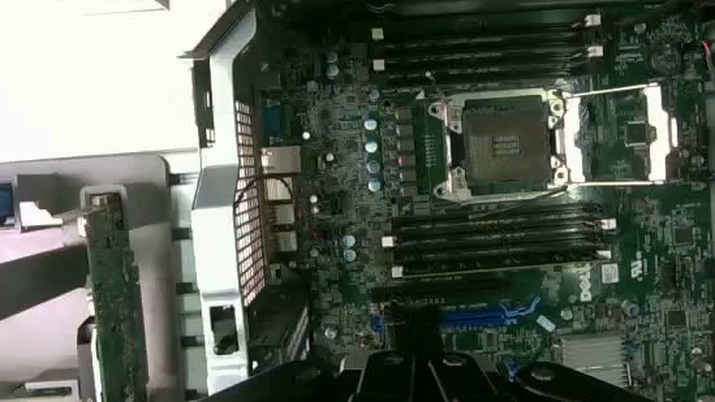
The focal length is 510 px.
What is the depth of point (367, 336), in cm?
35.5
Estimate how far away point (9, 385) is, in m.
0.356
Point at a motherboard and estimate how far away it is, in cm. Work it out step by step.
Position in the image: (504, 177)
Edges: (273, 223), (709, 208)
Span in pixels = √((709 − 273)² + (223 − 208)²) = 436 px
True span ≈ 30.2 cm
Distance = focal length × true span / span in pixels = 510 × 30.2 / 436 = 35.3 cm
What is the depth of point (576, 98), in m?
0.340
